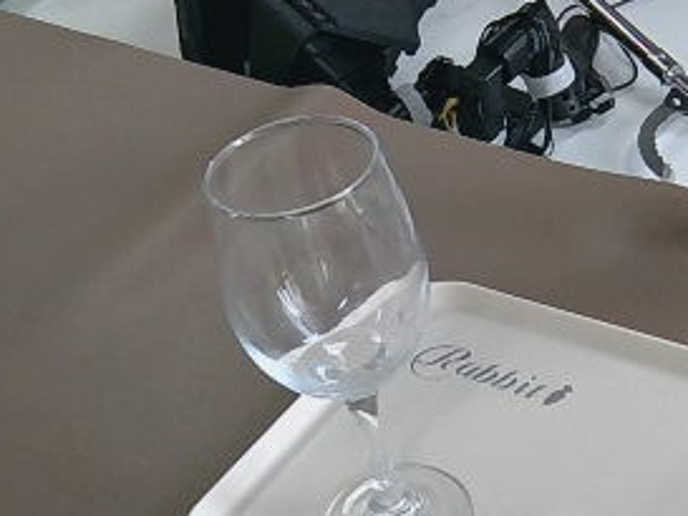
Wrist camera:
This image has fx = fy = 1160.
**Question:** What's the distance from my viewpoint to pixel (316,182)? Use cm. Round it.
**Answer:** ~42 cm.

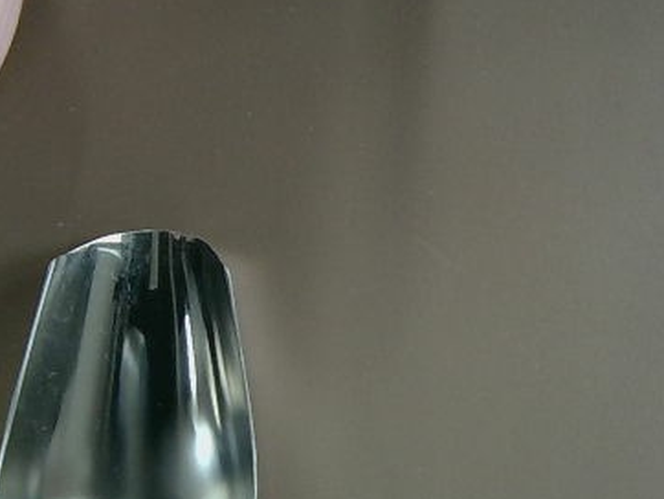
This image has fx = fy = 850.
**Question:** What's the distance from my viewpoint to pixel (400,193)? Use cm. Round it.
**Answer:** ~34 cm.

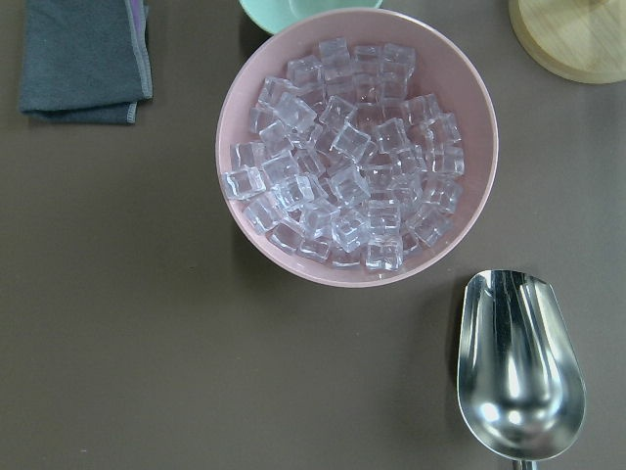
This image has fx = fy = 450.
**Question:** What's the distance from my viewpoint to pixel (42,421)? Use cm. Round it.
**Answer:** ~43 cm.

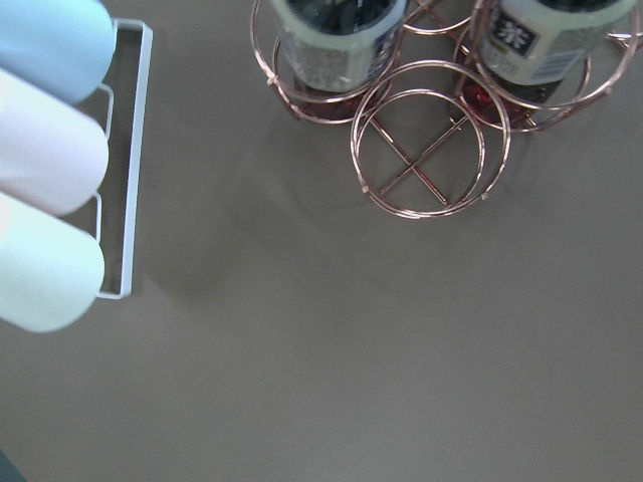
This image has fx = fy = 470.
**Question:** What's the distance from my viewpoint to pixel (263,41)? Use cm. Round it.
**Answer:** ~36 cm.

